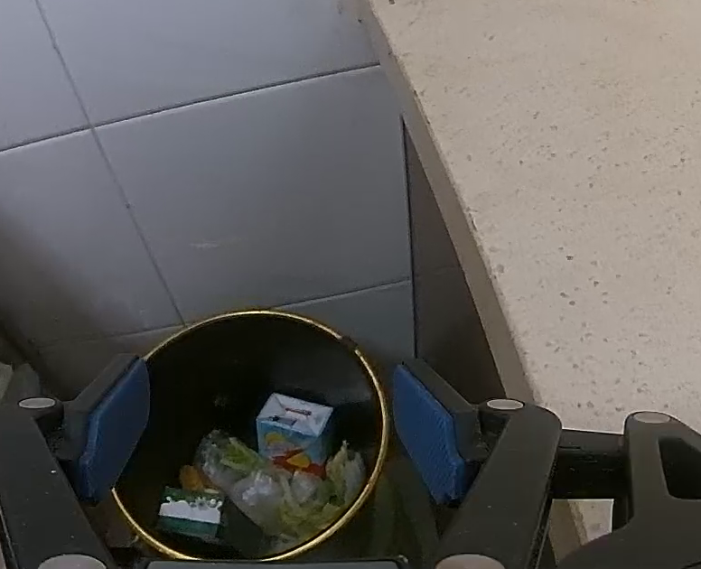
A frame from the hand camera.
depth order the spot at pixel (314,544) vs the spot at pixel (454,435) - farther: the spot at pixel (314,544)
range to the spot at pixel (309,232): 57.3 centimetres
Euclidean the spot at pixel (60,356)–the spot at pixel (5,334): 9.4 centimetres
nearer of the spot at pixel (60,356) and the spot at pixel (5,334): the spot at pixel (5,334)
the spot at pixel (309,232)–the spot at pixel (275,185) distance: 6.4 centimetres
the spot at pixel (275,185) observed depth: 52.5 centimetres
